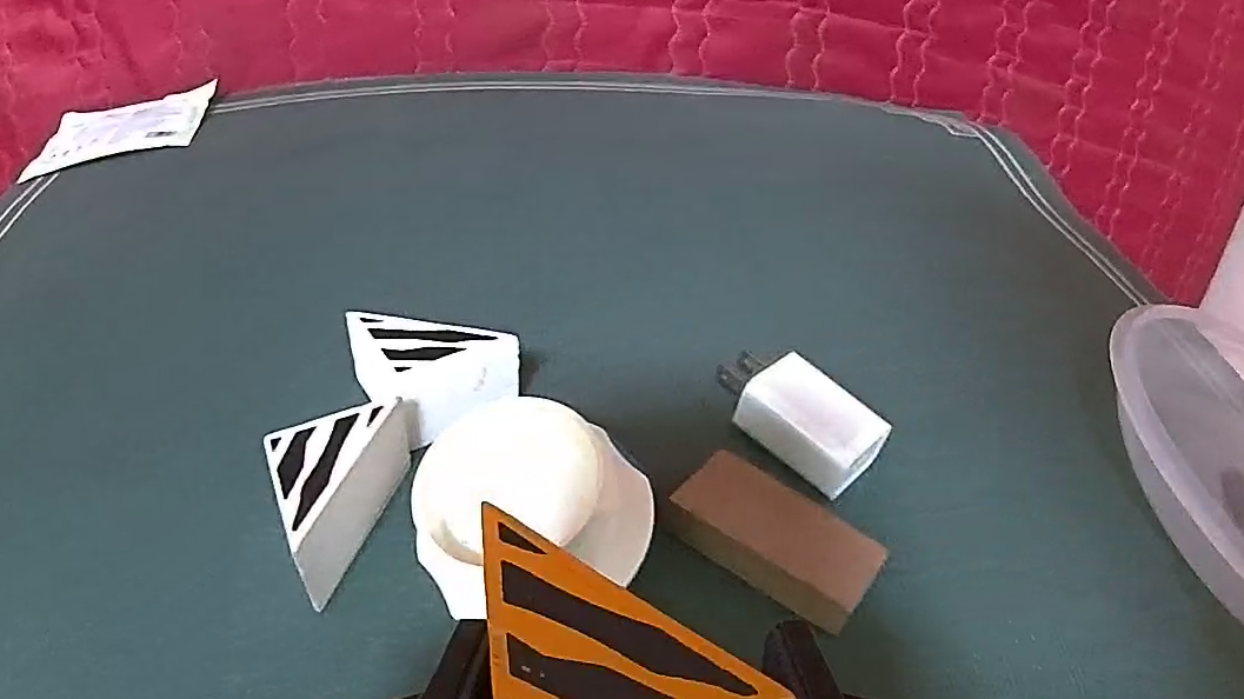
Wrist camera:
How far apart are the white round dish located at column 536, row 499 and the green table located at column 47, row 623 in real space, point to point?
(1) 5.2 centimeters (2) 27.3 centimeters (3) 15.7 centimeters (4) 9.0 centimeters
(3)
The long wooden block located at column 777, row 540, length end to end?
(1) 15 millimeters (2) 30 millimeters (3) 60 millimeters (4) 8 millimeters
(3)
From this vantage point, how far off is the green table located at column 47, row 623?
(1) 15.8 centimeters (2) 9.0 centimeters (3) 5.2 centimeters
(1)
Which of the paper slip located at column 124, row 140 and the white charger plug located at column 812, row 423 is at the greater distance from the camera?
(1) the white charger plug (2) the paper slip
(2)
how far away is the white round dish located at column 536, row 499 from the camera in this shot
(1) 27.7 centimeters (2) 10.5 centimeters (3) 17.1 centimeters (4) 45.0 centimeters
(3)
